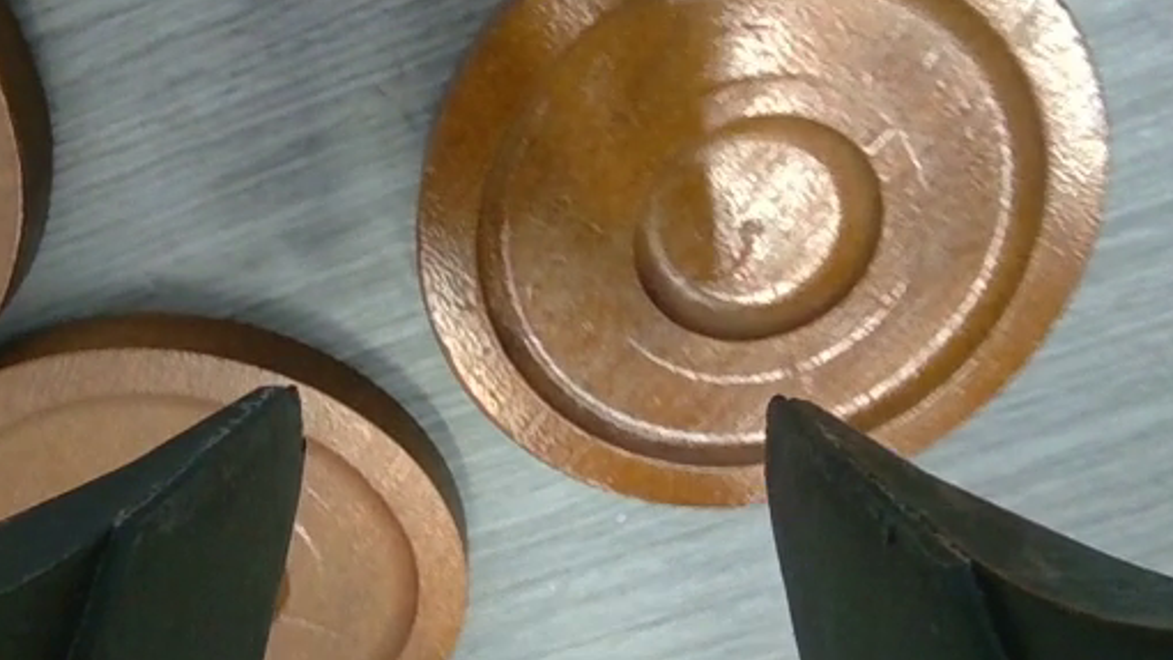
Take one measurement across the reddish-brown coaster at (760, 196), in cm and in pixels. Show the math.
Physical size ≈ 10.8 cm
Edges: (424, 289), (1095, 84)
Apparent size = sqrt((1095 - 424)^2 + (289 - 84)^2) = 702 px
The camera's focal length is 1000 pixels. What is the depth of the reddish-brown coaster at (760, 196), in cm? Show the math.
Depth = focal length * physical size / apparent size = 1000 * 10.8 / 702 = 15.4 cm
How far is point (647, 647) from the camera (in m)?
0.220
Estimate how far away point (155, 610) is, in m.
0.094
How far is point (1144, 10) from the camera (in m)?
0.153
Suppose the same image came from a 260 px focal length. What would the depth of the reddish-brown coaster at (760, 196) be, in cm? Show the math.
Depth = focal length * physical size / apparent size = 260 * 10.8 / 702 = 4.0 cm
